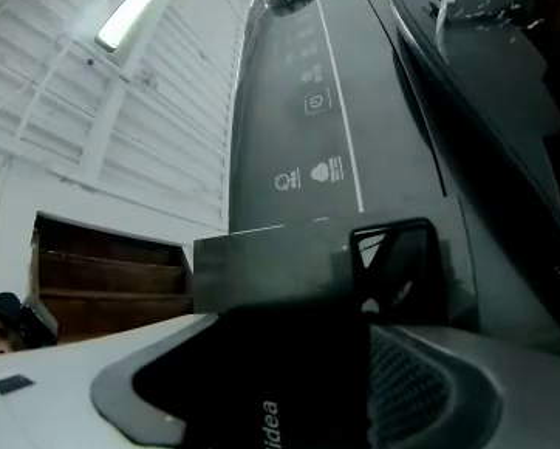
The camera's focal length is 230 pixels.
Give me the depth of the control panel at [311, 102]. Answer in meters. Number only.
0.14
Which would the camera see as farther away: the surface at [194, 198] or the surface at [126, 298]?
surface at [194, 198]
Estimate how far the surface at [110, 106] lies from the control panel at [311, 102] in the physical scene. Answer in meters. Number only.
2.02
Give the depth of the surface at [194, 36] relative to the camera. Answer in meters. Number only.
2.60
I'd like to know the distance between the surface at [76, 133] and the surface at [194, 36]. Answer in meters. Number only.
2.35
